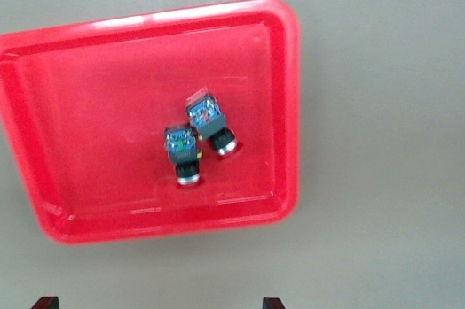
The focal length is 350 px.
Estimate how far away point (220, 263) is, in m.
0.509
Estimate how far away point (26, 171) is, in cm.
41.2
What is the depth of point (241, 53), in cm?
38.6
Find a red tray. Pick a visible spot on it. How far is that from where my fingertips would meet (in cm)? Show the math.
Where the fingertips would meet: at (162, 305), depth ≈ 16.4 cm
Red tray: at (87, 94), depth ≈ 40.4 cm
Ahead = object depth - fingertip depth = 40.4 - 16.4 = 24.0 cm
Right of the fingertips ≈ -10.3 cm
Down from the fingertips ≈ -15.8 cm
Straight-line distance = sqrt(ahead^2 + right^2 + down^2) = sqrt(24.0^2 + (-10.3)^2 + (-15.8)^2) = 30.5 cm
